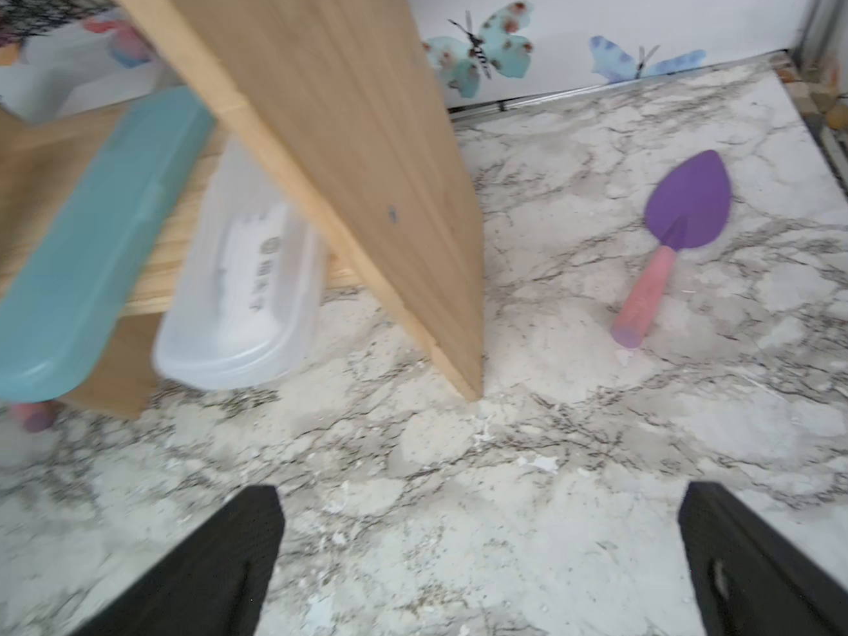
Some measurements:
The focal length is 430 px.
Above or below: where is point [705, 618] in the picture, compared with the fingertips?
Below.
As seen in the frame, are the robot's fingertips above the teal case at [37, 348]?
No.
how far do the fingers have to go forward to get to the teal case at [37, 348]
11.7cm.
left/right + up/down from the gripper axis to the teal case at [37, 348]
Left by 22.4cm, down by 4.7cm.
